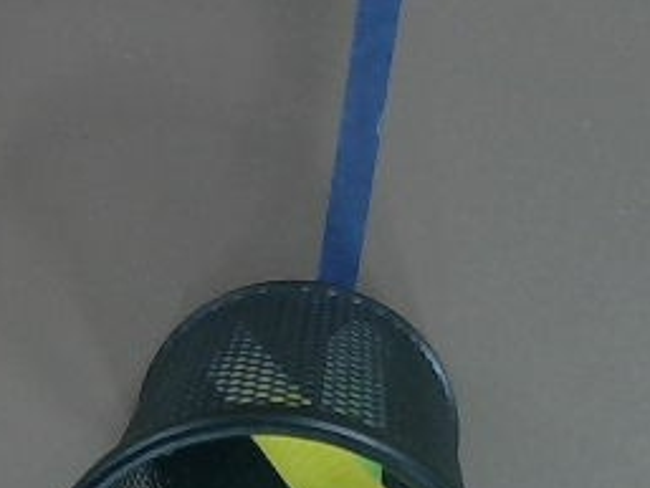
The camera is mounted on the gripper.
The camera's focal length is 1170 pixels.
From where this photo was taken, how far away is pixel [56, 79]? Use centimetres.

28.5

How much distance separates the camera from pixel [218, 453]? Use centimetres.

30.1

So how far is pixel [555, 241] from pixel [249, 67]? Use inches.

3.4

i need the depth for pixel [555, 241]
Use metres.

0.290

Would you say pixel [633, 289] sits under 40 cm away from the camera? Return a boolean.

true

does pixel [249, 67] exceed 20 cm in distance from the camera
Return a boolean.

true

